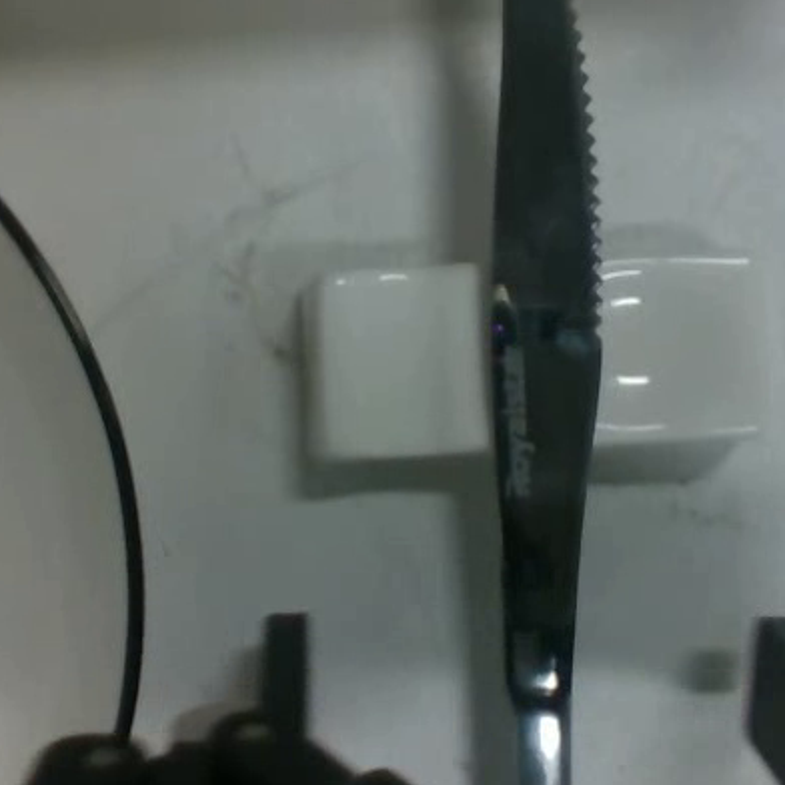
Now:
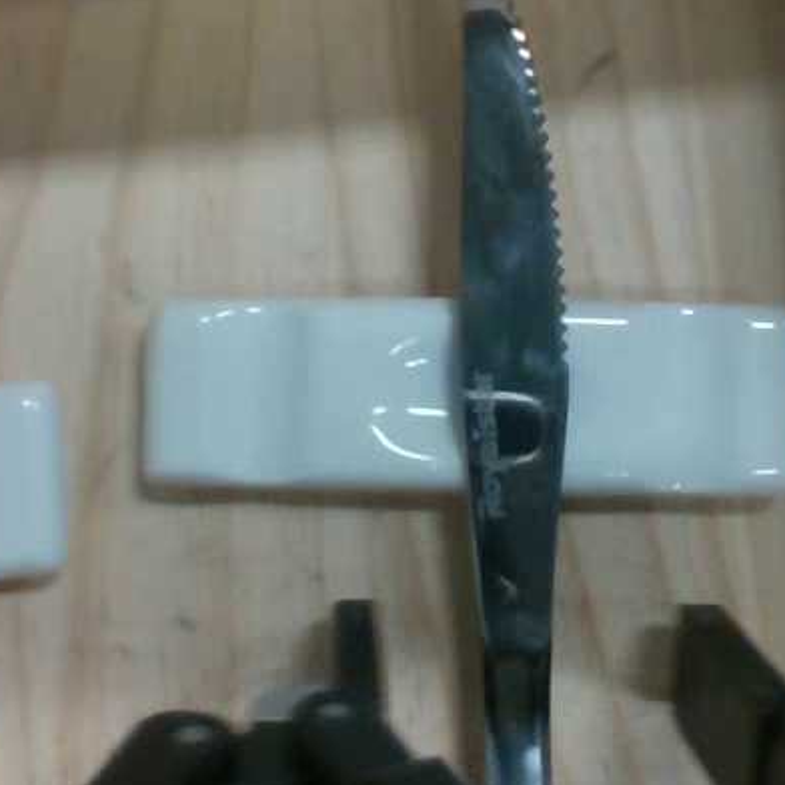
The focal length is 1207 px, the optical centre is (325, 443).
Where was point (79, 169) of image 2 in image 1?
out of view
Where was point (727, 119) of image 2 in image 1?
out of view
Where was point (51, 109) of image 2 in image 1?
out of view
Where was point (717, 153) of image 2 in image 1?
out of view
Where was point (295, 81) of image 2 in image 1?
out of view
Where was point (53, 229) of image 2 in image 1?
out of view
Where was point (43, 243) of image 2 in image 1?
out of view
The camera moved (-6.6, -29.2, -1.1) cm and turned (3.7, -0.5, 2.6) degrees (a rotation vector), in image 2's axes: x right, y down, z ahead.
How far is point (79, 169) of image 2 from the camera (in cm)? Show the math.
In image 1: out of view, so can't triangulate
Estimated depth ≈ 21.5 cm
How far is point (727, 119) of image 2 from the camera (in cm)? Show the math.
In image 1: out of view, so can't triangulate
Estimated depth ≈ 21.7 cm
